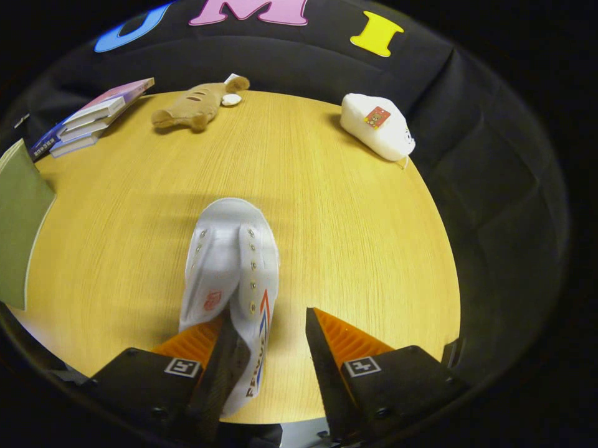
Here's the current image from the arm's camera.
Question: Is the white pouch at 377,127 out past 0.57 m from the camera?
Answer: Nope

Question: Range to the wooden table at 357,249? I need it in meters. Just the number.
Answer: 0.253

Question: what depth is the plush toy at 192,107 at
I need it in meters. Just the number.
Answer: 0.281

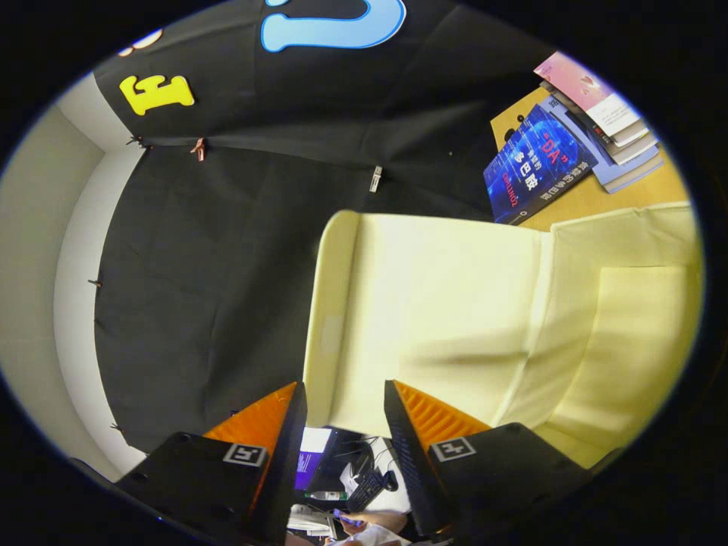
Question: Is the point at 218,334 out past 1 m from the camera?
Answer: Nope

Question: Range to the point at 306,284? I need it in meters. Just the number.
Answer: 0.748

Question: what depth is the point at 170,321 at
I need it in meters. Just the number.
Answer: 0.657

